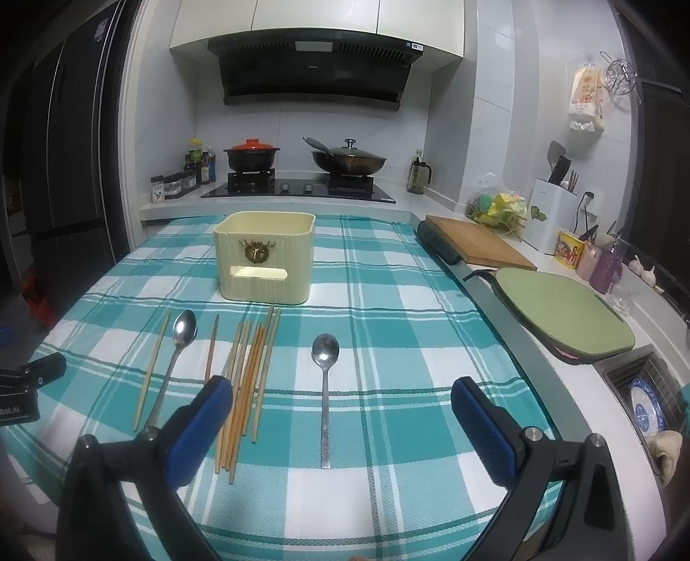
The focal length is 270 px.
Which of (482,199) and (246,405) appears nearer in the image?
(246,405)

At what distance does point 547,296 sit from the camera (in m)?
0.396

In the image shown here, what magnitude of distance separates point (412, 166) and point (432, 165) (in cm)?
10.7

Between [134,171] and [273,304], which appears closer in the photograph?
[273,304]

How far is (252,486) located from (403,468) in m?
0.145

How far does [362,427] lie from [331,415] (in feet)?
0.120

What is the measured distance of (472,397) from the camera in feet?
0.294

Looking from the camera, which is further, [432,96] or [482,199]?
[432,96]

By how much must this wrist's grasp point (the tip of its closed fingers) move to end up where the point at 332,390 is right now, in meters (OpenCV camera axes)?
(-0.011, 0.071, 0.170)

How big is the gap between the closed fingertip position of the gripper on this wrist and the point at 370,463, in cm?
15.7

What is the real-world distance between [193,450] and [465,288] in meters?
0.571

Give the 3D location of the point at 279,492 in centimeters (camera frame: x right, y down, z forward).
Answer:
(-5.5, 17.4, 18.7)

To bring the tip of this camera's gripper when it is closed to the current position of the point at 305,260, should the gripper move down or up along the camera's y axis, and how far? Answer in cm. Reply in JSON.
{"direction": "up", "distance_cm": 9.6}

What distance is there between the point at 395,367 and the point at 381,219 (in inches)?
25.11

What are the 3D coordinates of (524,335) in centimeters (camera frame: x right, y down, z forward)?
(27.3, 5.5, 32.3)

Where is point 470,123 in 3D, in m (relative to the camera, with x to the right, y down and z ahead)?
(0.490, -0.661, 0.752)

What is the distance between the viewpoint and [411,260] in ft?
2.060

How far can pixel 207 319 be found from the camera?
382 millimetres

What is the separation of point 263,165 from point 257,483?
3.599 ft

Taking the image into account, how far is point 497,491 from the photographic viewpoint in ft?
0.597

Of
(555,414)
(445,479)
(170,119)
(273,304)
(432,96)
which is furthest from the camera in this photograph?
(432,96)

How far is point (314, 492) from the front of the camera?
19.1 cm

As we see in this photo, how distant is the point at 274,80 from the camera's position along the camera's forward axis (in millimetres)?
879

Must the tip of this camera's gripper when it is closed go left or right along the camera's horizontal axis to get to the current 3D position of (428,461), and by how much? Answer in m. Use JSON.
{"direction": "right", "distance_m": 0.088}

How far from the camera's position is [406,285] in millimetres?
519

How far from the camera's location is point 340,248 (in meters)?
0.649

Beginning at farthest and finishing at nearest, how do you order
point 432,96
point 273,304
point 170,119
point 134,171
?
1. point 432,96
2. point 170,119
3. point 134,171
4. point 273,304
